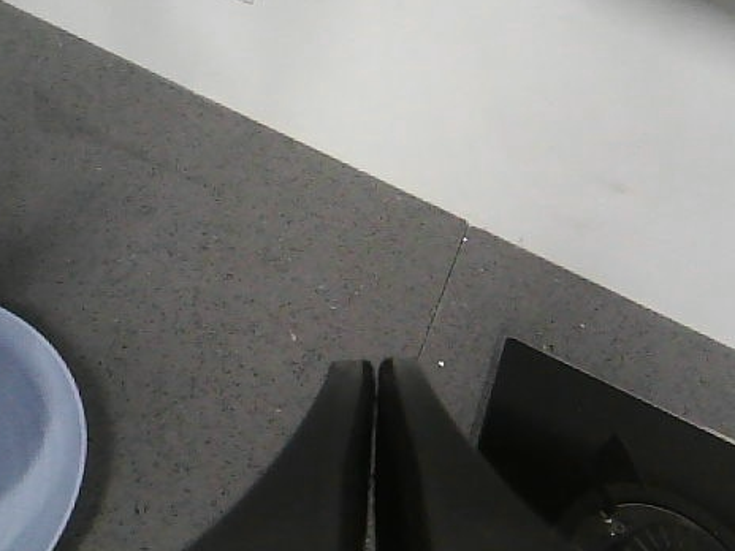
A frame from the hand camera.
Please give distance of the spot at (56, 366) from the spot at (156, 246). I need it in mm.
In the real scene, the spot at (56, 366) and the spot at (156, 246) are separated by 135 millimetres, point to point.
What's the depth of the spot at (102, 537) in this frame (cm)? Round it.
The distance between the lens and the spot at (102, 537) is 45 centimetres.
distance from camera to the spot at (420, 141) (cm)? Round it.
The z-distance from the camera to the spot at (420, 141) is 65 centimetres.
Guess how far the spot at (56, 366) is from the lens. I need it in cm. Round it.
The spot at (56, 366) has a depth from the camera of 47 centimetres.
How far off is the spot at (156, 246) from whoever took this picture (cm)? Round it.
The distance from the camera to the spot at (156, 246) is 58 centimetres.
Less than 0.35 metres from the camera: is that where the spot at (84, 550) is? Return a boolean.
false
